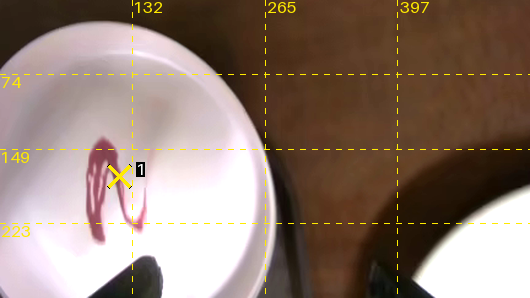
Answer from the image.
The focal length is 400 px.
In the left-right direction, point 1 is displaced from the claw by 0.08m left.
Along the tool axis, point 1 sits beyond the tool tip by 0.13m.
